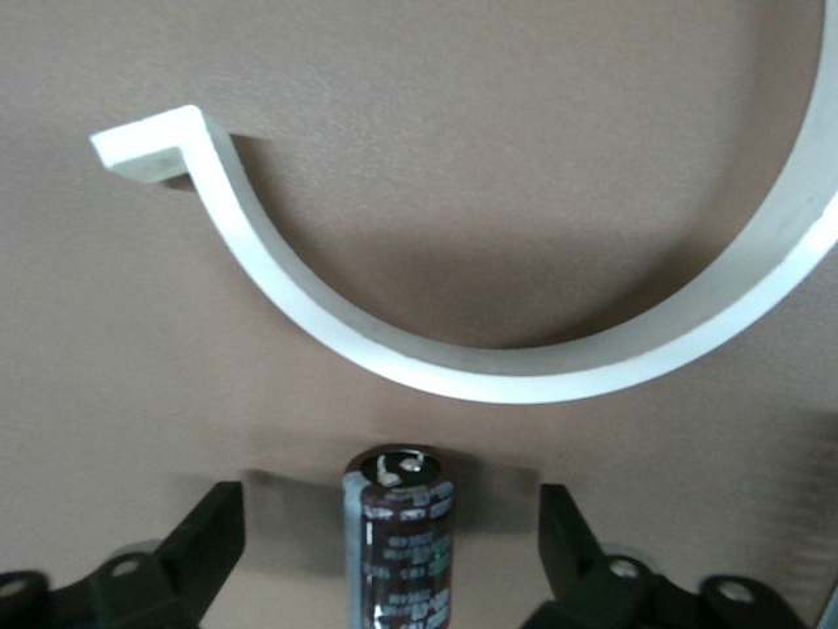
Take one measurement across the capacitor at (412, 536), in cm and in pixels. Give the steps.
True span: about 2.8 cm
Opposite edges: (346, 536), (452, 536)
Span in pixels = 452 - 346 = 106 px
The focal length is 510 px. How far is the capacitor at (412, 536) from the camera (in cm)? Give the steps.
Depth = focal length * true span / span in pixels = 510 * 2.8 / 106 = 13.5 cm
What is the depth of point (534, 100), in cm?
13.0
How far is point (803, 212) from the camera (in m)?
0.114
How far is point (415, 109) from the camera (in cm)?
13.1
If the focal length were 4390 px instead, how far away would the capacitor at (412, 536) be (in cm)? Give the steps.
Depth = focal length * true span / span in pixels = 4390 * 2.8 / 106 = 116.0 cm
